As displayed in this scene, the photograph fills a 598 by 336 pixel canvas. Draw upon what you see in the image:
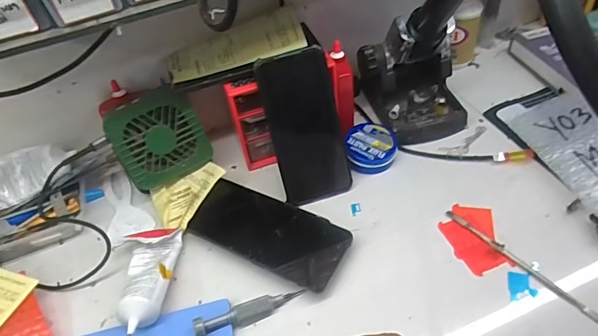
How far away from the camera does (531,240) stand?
16.96 inches

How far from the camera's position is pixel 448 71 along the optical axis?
0.55 meters

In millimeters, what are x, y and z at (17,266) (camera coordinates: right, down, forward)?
(-301, 105, 464)

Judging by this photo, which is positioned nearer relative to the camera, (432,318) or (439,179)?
(432,318)

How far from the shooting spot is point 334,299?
0.41 m

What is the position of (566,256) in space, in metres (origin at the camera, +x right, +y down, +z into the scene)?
(0.260, 0.086, 0.420)

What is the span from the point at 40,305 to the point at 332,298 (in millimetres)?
291

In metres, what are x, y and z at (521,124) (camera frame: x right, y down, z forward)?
(0.271, -0.053, 0.528)

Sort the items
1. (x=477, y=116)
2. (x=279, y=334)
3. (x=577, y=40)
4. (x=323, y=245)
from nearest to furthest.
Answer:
(x=577, y=40), (x=279, y=334), (x=323, y=245), (x=477, y=116)

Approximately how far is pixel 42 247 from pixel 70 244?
0.100 ft

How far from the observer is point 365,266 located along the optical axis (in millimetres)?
433

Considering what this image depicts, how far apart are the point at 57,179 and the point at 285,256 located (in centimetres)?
28.9

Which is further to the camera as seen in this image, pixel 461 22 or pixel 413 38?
pixel 461 22

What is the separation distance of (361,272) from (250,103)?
0.725ft

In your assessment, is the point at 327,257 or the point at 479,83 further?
the point at 479,83

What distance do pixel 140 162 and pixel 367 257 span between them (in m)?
0.27

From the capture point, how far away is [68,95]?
1.621 ft

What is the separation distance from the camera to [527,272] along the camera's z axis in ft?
1.34

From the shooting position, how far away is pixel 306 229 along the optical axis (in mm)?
450

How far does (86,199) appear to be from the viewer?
0.52 m

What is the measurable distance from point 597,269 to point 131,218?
48.3 centimetres

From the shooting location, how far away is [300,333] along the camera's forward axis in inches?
15.43

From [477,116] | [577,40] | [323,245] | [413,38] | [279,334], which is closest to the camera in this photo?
[577,40]
